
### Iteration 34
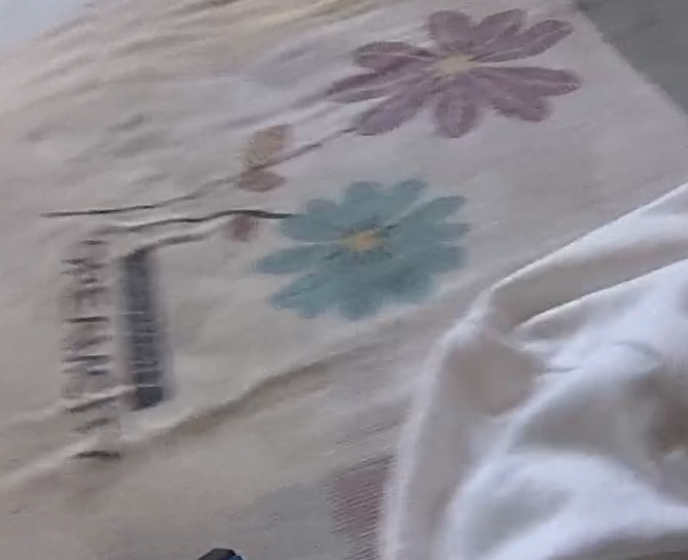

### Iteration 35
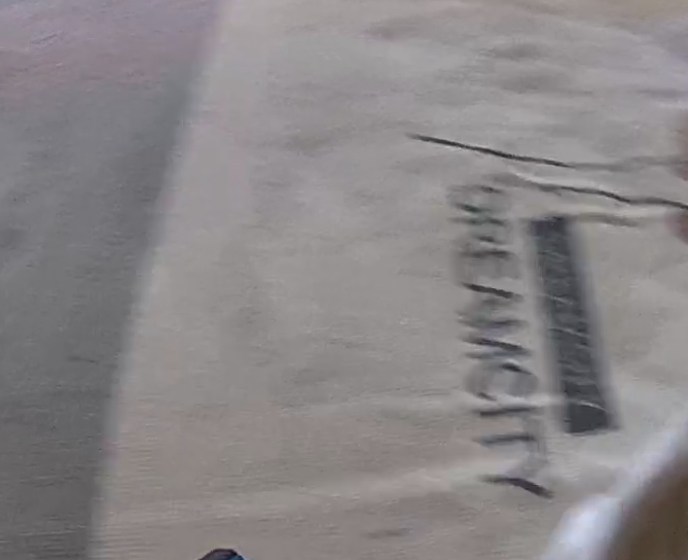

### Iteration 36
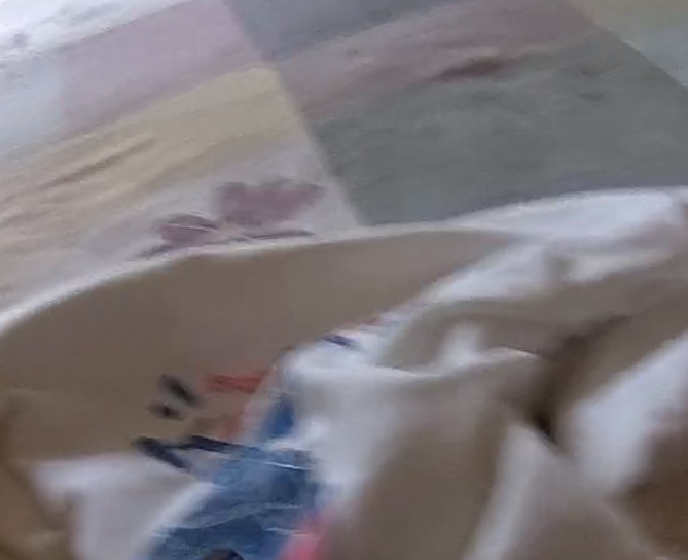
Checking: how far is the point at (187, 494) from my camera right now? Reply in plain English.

About 0.268 m from the camera.

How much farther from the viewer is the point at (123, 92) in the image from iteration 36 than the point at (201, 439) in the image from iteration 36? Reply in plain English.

It's 0.296 m deeper.

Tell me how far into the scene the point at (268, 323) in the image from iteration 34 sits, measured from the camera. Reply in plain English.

Looks like 0.248 m.

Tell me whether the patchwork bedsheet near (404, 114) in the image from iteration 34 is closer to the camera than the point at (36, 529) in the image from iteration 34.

no

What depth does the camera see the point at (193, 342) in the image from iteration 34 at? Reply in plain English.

Maybe 0.249 m.

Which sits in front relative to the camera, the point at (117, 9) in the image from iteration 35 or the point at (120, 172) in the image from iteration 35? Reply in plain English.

the point at (120, 172) in the image from iteration 35

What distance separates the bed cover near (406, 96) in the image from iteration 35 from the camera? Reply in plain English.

0.273 m, roughly.

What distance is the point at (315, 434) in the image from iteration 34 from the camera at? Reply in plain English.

Its depth is about 0.216 m.

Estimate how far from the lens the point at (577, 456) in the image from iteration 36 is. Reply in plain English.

0.200 m or so.

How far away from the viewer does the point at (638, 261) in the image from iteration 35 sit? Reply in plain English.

I'd say 0.207 m.

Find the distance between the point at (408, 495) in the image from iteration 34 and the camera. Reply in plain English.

0.173 m.

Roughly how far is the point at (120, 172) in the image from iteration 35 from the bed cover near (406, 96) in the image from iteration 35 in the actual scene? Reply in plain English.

roughly 0.108 m

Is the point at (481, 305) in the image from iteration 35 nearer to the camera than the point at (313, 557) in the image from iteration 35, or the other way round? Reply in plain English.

The closer one is the point at (313, 557) in the image from iteration 35.

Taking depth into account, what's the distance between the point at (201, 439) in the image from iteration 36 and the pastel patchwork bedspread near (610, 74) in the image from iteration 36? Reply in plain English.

Straight line: 0.358 m.

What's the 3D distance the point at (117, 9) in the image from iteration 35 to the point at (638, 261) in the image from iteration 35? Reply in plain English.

About 0.295 m.

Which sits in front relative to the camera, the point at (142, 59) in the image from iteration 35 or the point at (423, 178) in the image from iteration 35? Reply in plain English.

The point at (423, 178) in the image from iteration 35 is closer to the camera.

